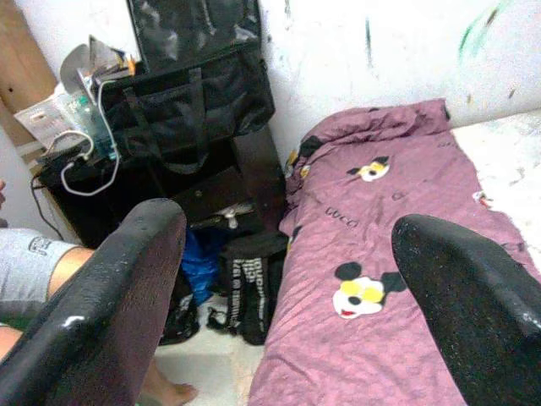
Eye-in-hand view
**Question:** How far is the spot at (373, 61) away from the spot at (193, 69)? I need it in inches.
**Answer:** Roughly 23.9 inches

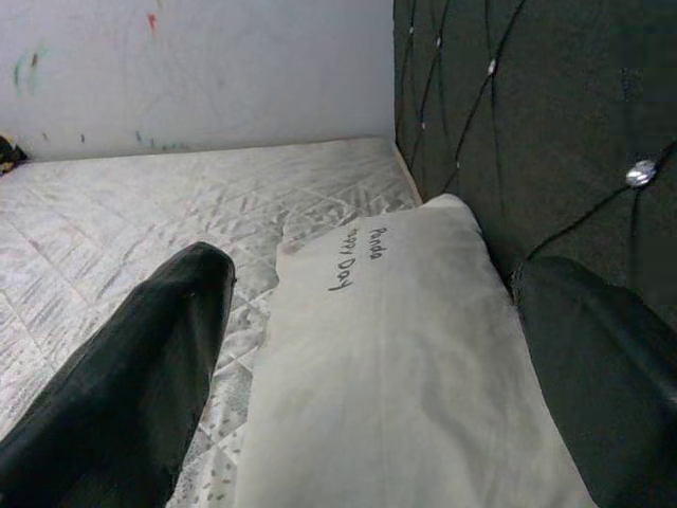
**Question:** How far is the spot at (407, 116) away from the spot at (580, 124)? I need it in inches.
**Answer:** Roughly 31.2 inches

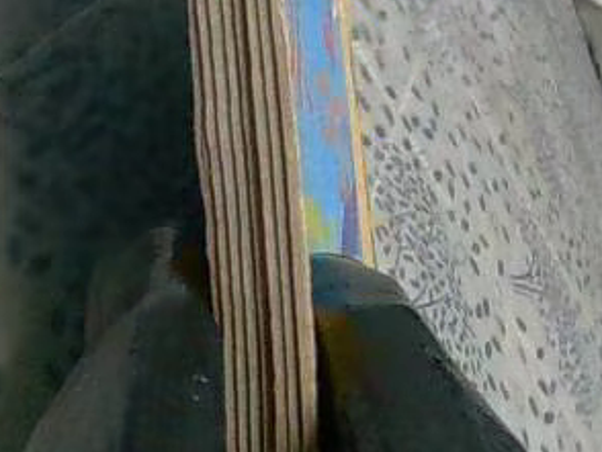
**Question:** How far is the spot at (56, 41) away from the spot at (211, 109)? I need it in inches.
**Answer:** Roughly 2.6 inches

